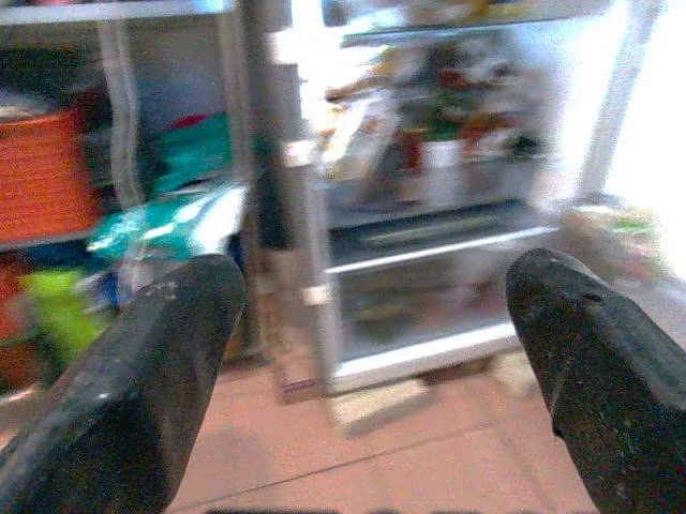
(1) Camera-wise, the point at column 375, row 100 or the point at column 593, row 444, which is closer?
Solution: the point at column 593, row 444
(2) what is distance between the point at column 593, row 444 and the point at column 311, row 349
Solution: around 31.6 inches
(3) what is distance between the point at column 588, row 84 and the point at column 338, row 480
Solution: around 32.7 inches
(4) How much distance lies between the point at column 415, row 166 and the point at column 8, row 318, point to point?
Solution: around 32.0 inches
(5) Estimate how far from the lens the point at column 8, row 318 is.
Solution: around 31.3 inches
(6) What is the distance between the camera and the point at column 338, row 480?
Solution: around 32.0 inches
